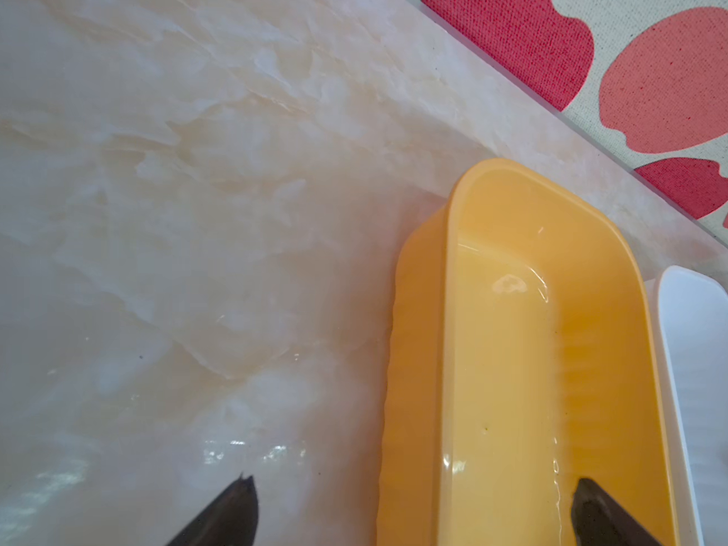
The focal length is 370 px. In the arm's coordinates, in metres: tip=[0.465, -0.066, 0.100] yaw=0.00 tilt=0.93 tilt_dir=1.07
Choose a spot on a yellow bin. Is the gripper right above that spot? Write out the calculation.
Yellow bin: at (523, 397)
Going straight down, the gripper lands at: (301, 462)
Gap right in the picture ≈ 0.143 m
Gap up in the picture ≈ 0.027 m
Picture right, in the arm's axes = (cos(yaw), sin(yaw)) = (cos(0.00), sin(0.00)) = (1.000, 0.000)
Picture up, in the arm's axes = (-sin(yaw), cos(yaw)) = (0.000, 1.000)
Move = gap right · picture right + gap up · picture up = 0.143 · (1.000, 0.000) + 0.027 · (0.000, 1.000) = (0.143, 0.027) m
New position = tip + move = (0.465, -0.066) + (0.143, 0.027) = (0.608, -0.039) m
Distance to move = √(0.143² + 0.027²) = 0.146 m
Lined up (within 0.02 m)? 0.146 ≥ 0.02, so no
